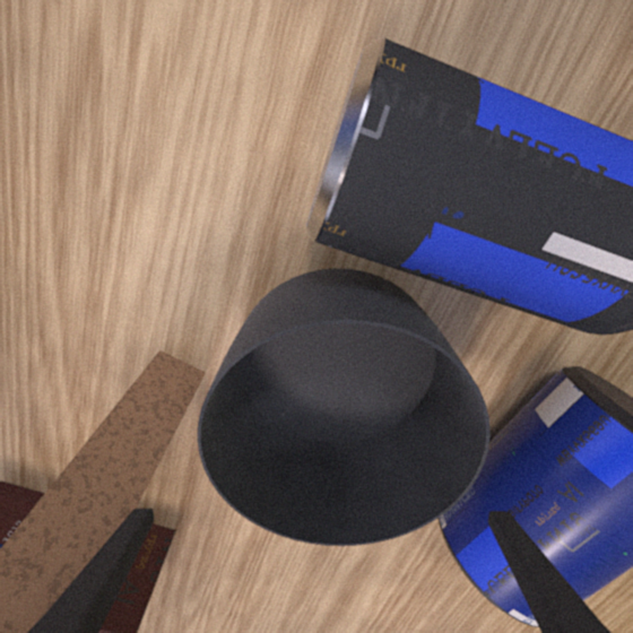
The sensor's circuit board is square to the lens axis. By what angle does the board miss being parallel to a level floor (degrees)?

around 24 degrees

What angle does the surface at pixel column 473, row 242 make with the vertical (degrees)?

around 70 degrees

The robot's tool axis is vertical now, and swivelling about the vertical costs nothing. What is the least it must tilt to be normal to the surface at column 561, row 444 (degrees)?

around 71 degrees

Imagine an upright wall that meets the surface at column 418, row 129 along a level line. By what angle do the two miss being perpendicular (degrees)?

around 20 degrees

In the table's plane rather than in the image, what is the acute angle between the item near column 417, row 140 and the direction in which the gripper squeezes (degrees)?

around 19 degrees

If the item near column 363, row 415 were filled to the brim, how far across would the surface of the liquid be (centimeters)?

around 10.9 cm

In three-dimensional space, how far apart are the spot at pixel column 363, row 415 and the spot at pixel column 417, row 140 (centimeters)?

around 15.4 cm

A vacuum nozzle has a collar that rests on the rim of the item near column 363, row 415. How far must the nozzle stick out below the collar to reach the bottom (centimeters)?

around 6.1 cm

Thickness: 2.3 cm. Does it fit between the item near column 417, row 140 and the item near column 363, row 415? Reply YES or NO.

NO

